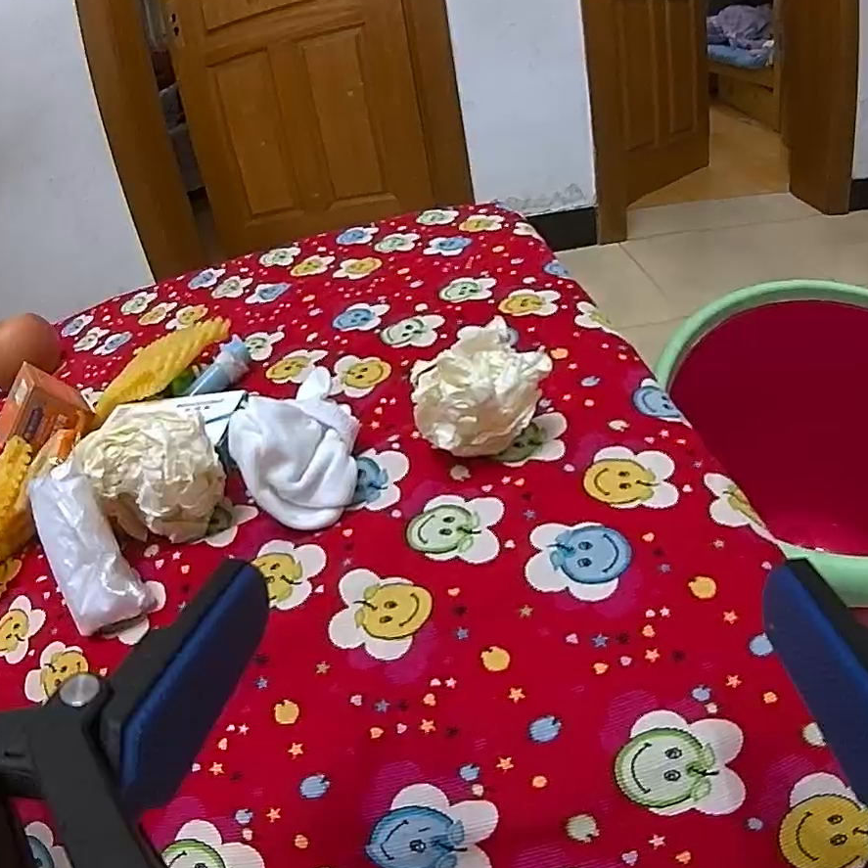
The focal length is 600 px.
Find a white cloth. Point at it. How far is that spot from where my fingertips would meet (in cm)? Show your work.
Where the fingertips would meet: pixel (517, 558), depth ≈ 12.9 cm
White cloth: pixel (291, 448), depth ≈ 22.8 cm
Ahead = object depth - fingertip depth = 22.8 - 12.9 = 9.9 cm
Right of the fingertips ≈ -8.9 cm
Down from the fingertips ≈ -1.4 cm
Total distance = √(ahead² + right² + down²) = √(9.9² + (-8.9)² + (-1.4)²) = 13.4 cm
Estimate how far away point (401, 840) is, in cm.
13.3
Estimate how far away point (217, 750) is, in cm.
15.6
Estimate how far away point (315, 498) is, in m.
0.23
